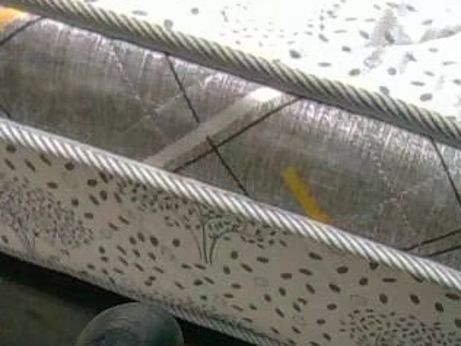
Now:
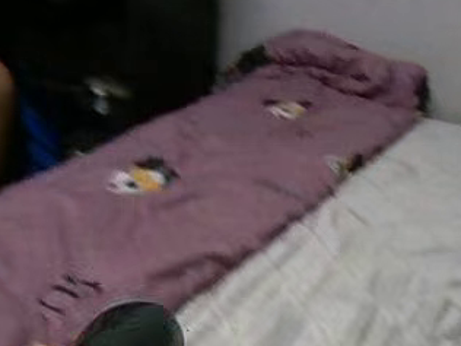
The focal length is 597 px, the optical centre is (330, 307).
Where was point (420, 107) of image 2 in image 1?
out of view
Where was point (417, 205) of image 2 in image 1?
out of view
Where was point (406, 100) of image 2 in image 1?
out of view
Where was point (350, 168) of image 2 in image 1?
out of view
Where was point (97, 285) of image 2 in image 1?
out of view
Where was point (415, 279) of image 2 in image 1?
out of view
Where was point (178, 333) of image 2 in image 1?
on the gripper
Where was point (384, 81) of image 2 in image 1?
out of view
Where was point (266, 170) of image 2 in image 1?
out of view
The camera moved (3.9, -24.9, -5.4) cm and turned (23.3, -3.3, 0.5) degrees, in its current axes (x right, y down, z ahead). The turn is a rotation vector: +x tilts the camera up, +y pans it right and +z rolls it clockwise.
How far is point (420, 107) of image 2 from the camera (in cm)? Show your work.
Match in image 1: out of view, so can't triangulate
Estimated depth ≈ 140.3 cm
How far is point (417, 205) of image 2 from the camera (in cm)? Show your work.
Match in image 1: out of view, so can't triangulate
Estimated depth ≈ 100.3 cm
